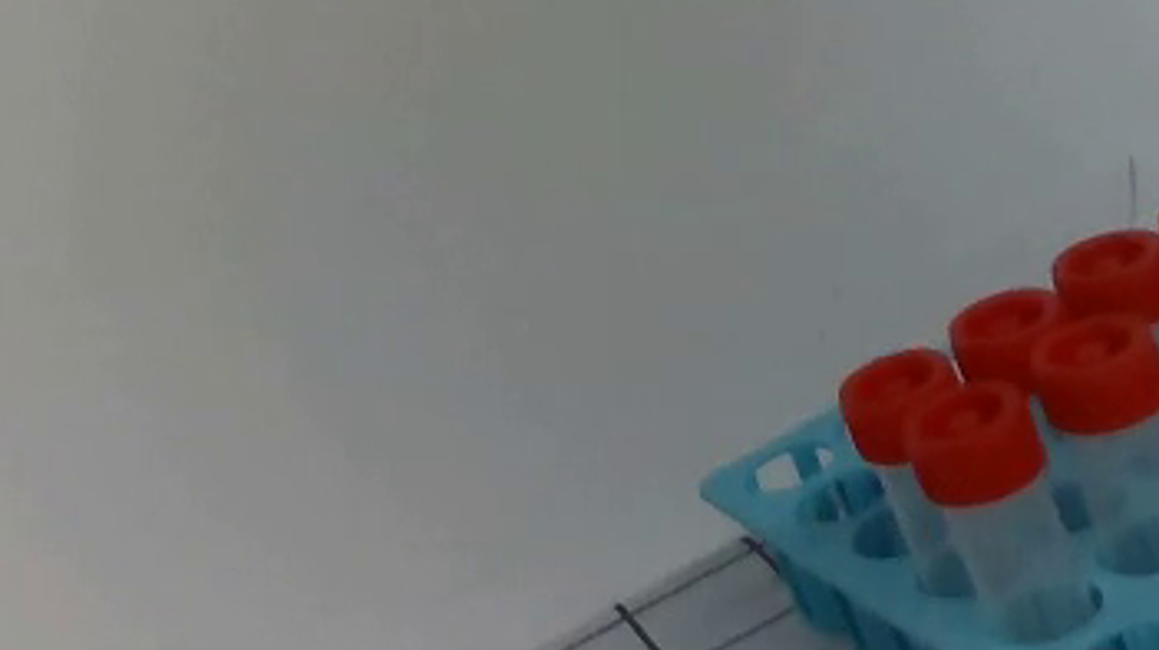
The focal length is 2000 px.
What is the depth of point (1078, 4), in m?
0.684
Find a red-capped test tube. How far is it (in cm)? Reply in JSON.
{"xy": [975, 440], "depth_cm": 45.3}
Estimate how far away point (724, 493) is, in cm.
58.6
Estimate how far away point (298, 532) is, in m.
0.628
